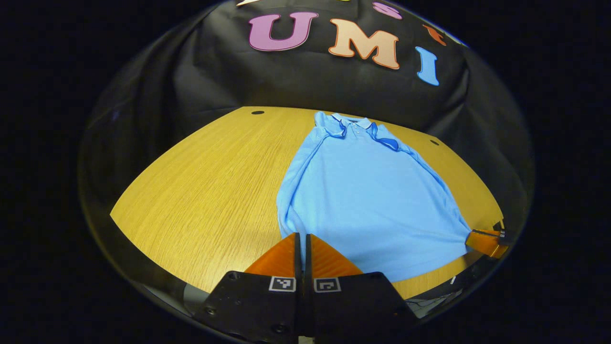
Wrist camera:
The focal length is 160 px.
### The wooden table at x=210, y=191 is how far from the camera?
[a] 34.7 cm
[b] 12.4 cm
[c] 20.8 cm
[d] 57.9 cm
[c] 20.8 cm

### Using depth, how far is the light blue polo shirt at x=367, y=191 from the wooden table at x=210, y=191?
[a] 25.4 cm
[b] 39.5 cm
[c] 16.4 cm
[a] 25.4 cm

### How far away does the light blue polo shirt at x=367, y=191 sit from the point where this was shot?
[a] 35.9 cm
[b] 23.6 cm
[b] 23.6 cm

### Tell me the distance from the viewpoint to pixel x=340, y=94.
[a] 56.9 cm
[b] 15.0 cm
[c] 110.6 cm
[d] 29.2 cm
[a] 56.9 cm

### What depth does the camera see pixel x=241, y=190 at?
[a] 21.9 cm
[b] 43.8 cm
[a] 21.9 cm

### Quick one: depth of pixel x=225, y=276?
[a] 6.3 cm
[b] 21.2 cm
[c] 11.6 cm
[d] 3.5 cm
[a] 6.3 cm

### What is the depth value of pixel x=216, y=107?
[a] 123.4 cm
[b] 57.8 cm
[b] 57.8 cm

